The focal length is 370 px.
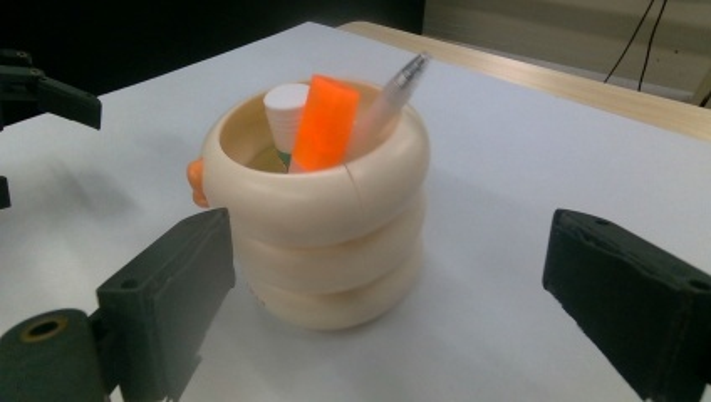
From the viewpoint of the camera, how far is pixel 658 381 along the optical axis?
6.6 cm

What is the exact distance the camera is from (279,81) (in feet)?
1.37

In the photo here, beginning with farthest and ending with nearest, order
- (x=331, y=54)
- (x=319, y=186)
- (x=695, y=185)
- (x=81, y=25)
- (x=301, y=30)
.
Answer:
(x=81, y=25) > (x=301, y=30) > (x=331, y=54) > (x=695, y=185) > (x=319, y=186)

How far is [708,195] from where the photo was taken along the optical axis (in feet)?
0.78

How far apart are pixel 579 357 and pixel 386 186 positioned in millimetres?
126

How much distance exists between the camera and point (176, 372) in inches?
2.67

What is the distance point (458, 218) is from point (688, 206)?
144 millimetres

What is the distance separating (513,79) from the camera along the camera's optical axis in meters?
0.42

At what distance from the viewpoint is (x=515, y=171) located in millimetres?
268

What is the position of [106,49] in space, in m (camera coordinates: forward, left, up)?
(0.621, 0.426, 0.263)

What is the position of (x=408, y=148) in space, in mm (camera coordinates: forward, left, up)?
(142, -21, 21)

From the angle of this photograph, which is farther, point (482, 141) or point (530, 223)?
point (482, 141)

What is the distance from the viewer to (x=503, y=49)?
148.2 centimetres

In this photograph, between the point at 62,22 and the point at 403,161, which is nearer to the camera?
the point at 403,161

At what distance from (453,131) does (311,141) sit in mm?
189

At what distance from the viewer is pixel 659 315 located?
65mm

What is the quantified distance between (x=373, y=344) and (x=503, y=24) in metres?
1.58

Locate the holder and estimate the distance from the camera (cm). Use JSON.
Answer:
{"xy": [324, 208], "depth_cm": 12.8}
